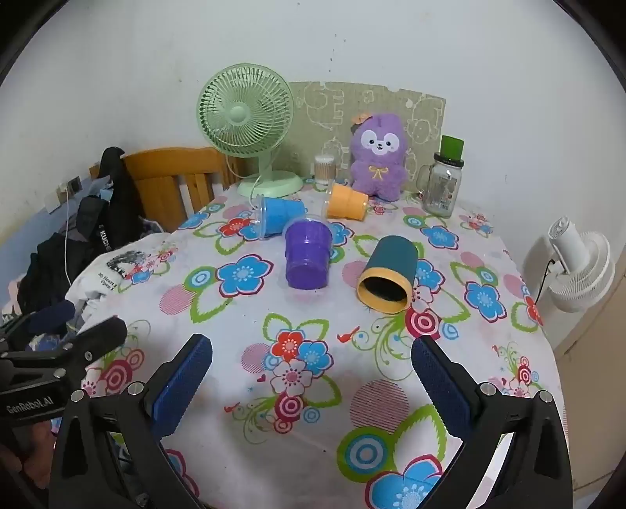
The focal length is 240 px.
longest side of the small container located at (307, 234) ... 10.1 cm
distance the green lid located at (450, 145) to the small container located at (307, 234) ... 38.1 cm
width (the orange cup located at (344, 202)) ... 8.0 cm
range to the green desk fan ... 38.5 cm
